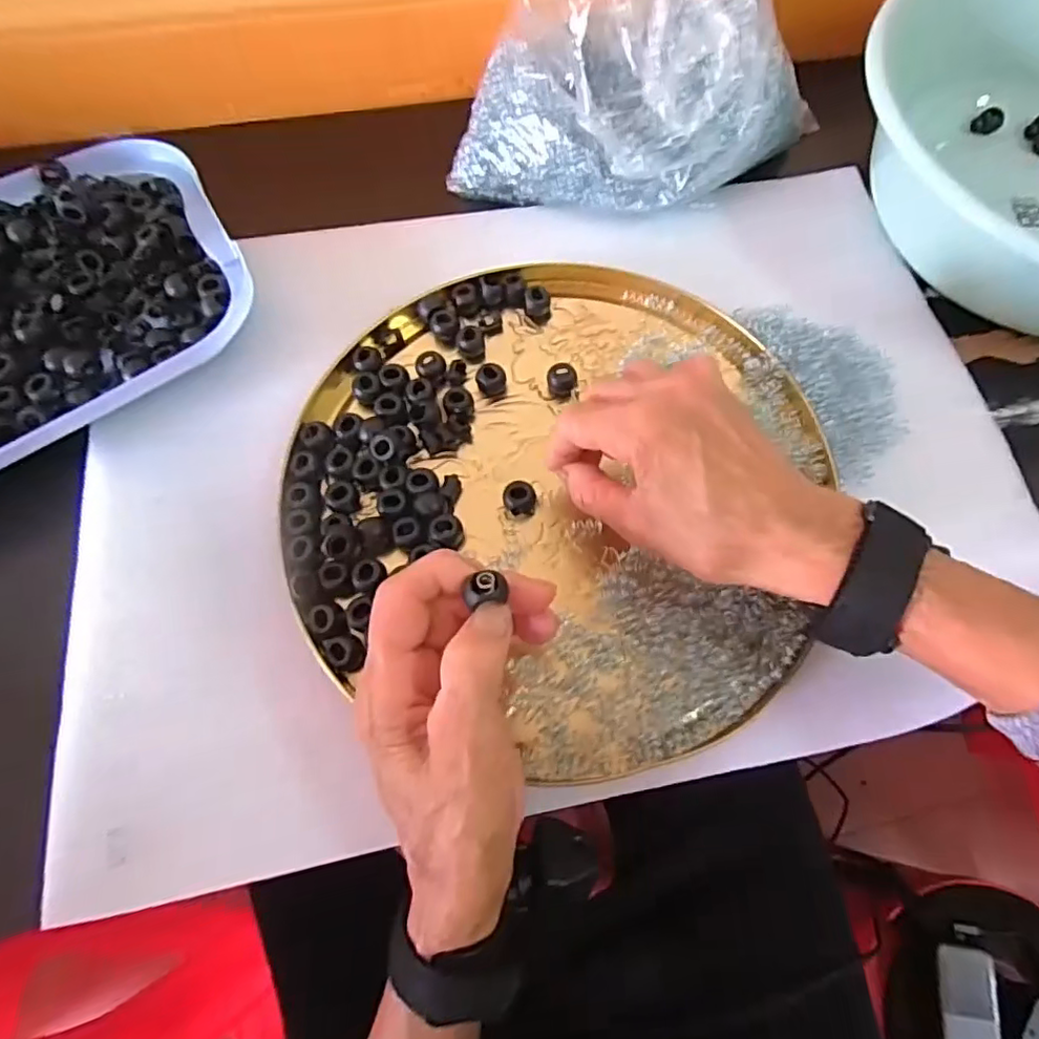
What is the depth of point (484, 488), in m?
0.334
